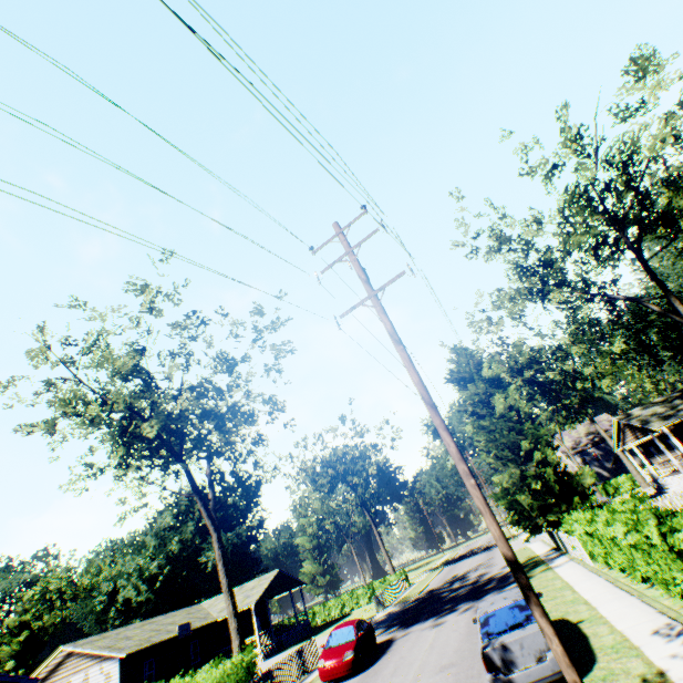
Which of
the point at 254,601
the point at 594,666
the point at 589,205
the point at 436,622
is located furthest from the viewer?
the point at 254,601

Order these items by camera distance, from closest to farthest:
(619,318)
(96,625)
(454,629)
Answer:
1. (454,629)
2. (619,318)
3. (96,625)

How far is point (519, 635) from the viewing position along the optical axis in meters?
7.95

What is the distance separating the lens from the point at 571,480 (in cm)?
2404

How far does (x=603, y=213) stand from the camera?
21.2m

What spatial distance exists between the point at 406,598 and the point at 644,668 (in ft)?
100

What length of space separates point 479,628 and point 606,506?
9776mm

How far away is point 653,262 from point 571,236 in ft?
95.9

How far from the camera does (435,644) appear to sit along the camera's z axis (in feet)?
48.5

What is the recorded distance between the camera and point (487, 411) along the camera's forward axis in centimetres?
2699

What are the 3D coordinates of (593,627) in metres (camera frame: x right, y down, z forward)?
(7.02, 7.95, 9.75)

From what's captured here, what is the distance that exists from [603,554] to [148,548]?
2522 inches

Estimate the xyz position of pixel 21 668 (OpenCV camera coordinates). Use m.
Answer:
(-53.40, 54.58, 59.22)

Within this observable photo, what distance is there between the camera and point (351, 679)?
49.5 feet

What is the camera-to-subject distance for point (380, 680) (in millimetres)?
13304

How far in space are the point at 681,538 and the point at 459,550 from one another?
250ft

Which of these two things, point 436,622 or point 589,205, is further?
point 589,205

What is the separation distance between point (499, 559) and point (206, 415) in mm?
29838

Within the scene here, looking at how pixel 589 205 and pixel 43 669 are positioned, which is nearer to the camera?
pixel 589 205

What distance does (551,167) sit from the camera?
67.6 ft

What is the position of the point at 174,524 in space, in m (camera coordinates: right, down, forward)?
(-26.69, 29.23, 56.60)

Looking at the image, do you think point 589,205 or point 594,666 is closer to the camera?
point 594,666

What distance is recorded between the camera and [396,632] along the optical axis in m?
20.1
